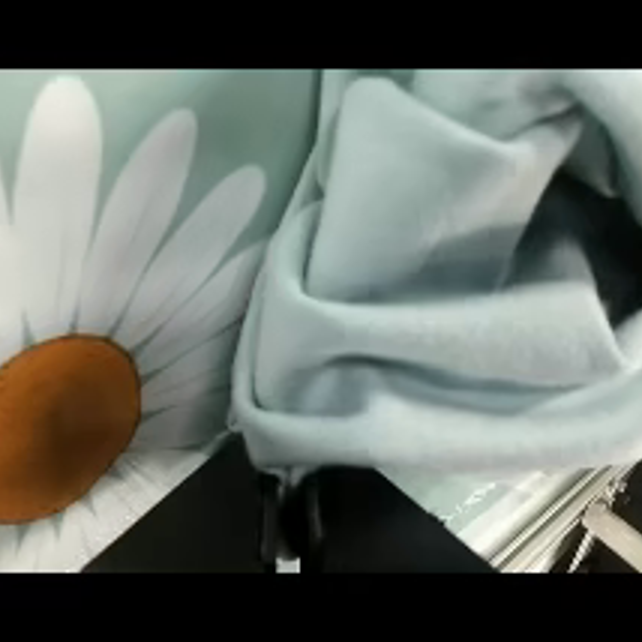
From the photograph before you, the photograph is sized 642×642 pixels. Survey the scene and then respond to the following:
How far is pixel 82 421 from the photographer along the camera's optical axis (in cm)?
13.5

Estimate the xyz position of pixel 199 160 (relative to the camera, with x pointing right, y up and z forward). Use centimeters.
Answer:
(-2.2, 2.9, 13.1)

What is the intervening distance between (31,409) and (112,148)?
0.157 ft

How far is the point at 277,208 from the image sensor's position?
0.497 ft

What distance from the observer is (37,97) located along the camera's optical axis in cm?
10.4

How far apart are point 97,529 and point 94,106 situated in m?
0.088

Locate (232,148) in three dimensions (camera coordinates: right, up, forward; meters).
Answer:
(-0.017, 0.033, 0.136)

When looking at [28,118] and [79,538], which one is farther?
[79,538]

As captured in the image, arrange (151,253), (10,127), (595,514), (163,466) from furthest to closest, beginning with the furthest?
(595,514)
(163,466)
(151,253)
(10,127)

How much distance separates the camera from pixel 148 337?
13.9 cm

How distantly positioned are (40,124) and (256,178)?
0.047 meters

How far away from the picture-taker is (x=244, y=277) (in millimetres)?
153

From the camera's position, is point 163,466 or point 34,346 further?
point 163,466

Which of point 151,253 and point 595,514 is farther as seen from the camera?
point 595,514

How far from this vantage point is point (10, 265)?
0.112 m

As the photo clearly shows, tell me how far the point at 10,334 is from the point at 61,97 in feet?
0.127

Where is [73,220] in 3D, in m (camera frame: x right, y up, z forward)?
(-0.041, 0.017, 0.117)

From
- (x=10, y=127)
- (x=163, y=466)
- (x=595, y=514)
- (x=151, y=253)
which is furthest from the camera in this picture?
(x=595, y=514)

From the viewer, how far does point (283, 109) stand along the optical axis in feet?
0.466

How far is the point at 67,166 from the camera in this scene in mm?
112

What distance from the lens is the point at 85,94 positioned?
11.0cm

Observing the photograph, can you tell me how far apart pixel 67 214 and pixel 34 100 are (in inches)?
0.74

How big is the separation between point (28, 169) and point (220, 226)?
1.65 inches
